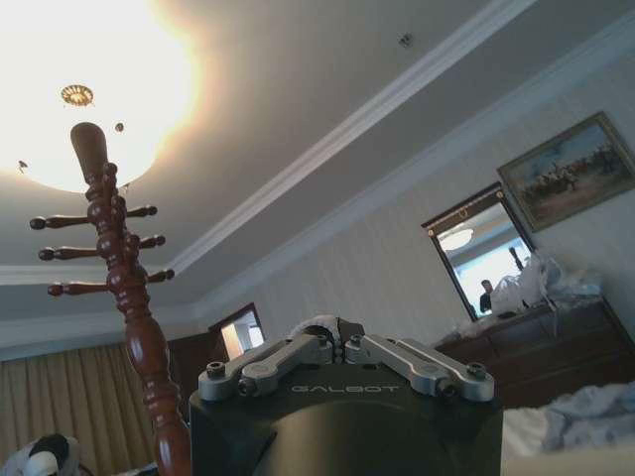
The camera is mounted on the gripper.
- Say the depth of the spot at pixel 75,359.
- approx. 4.57 m
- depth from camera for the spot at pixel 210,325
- approx. 5.29 m
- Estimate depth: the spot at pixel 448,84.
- approx. 2.74 m
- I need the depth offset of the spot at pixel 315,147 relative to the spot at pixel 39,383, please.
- approx. -1.13 m
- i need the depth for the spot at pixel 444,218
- approx. 3.45 m
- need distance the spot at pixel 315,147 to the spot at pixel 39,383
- approx. 3.95 m
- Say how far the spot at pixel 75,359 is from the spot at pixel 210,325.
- approx. 1.61 m
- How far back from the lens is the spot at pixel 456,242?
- approx. 3.39 m
